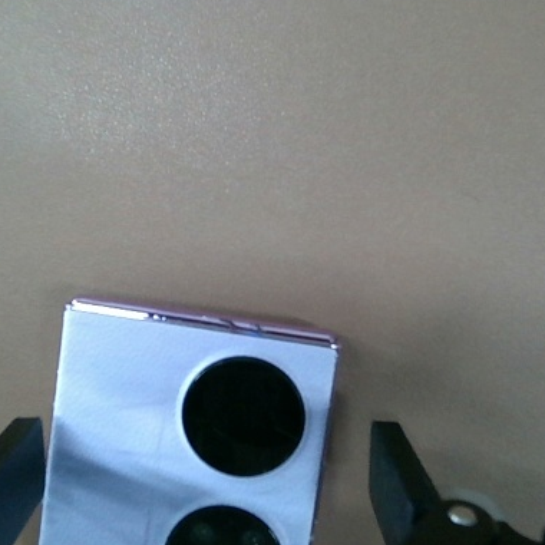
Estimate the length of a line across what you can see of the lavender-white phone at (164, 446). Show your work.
Actual size ≈ 7.2 cm
Edges: (52, 434), (321, 465)
Size in the image = √((321 - 52)² + (465 - 434)²) = 271 px
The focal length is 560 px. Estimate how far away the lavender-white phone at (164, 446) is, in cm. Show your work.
Distance = focal length × actual size / size in the image = 560 × 7.2 / 271 = 14.9 cm
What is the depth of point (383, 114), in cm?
15.8
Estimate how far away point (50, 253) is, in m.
0.165
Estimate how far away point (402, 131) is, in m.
0.158
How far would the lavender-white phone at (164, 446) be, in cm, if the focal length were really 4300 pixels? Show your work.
Distance = focal length × actual size / size in the image = 4300 × 7.2 / 271 = 114.2 cm
